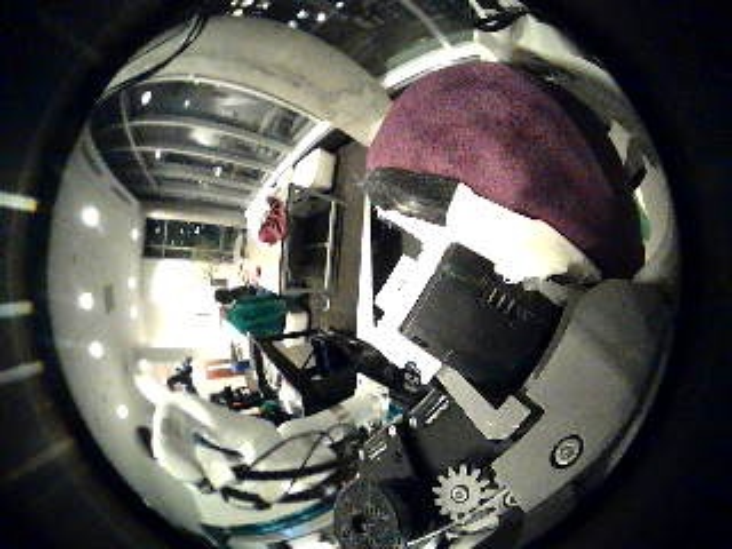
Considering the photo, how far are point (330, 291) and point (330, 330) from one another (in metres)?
0.38

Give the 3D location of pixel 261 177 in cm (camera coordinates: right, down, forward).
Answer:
(-276.8, -257.5, 397.6)

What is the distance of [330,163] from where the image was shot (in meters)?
1.77

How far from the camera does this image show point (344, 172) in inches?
71.54

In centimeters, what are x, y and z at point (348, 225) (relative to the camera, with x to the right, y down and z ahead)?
(-13.6, -45.1, 168.2)

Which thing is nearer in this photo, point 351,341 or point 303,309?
point 351,341

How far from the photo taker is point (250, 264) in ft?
7.04

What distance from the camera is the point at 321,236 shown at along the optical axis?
1998mm

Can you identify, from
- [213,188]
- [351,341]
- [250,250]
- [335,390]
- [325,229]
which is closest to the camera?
[335,390]

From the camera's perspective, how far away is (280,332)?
191.2 centimetres

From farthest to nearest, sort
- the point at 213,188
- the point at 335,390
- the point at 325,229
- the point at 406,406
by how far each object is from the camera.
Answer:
the point at 213,188, the point at 325,229, the point at 335,390, the point at 406,406

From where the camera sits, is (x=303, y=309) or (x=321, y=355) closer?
(x=321, y=355)

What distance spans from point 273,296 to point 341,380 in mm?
1668

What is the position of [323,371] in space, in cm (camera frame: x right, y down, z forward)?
(-34.8, 90.7, 139.6)

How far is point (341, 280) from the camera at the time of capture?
5.590 ft

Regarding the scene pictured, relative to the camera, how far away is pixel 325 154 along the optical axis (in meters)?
1.71

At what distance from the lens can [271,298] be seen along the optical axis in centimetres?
195.4

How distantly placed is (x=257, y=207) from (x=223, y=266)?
5.27 meters

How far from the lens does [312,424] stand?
332 mm

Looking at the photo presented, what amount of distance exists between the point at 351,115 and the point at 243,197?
4.80 m

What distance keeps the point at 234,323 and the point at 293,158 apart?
2473 mm

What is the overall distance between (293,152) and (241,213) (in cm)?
391.7

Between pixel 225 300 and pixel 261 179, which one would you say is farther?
pixel 261 179
